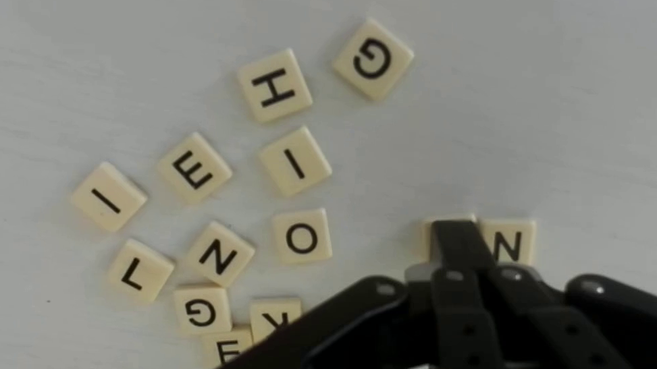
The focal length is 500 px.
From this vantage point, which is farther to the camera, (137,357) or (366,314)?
(137,357)

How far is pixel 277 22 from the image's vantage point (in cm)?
15.4

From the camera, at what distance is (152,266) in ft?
0.587

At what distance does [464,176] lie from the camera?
0.165 meters

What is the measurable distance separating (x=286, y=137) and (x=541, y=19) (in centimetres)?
8.7

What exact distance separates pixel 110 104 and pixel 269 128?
0.051 m

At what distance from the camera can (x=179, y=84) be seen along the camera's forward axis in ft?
0.530

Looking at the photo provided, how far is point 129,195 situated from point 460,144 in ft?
0.364

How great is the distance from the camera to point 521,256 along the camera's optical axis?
6.66 inches

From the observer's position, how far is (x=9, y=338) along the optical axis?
196 millimetres

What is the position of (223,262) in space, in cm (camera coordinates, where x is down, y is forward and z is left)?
(2.7, 17.8, 3.7)

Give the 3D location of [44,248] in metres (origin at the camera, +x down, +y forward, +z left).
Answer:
(0.023, 0.183, 0.099)

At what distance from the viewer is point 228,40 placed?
0.513 feet

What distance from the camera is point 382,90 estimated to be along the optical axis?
0.506ft

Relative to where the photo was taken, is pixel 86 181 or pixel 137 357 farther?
pixel 137 357

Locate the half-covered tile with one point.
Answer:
(427, 239)

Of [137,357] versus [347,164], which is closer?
[347,164]

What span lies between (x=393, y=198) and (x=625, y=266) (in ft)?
0.294
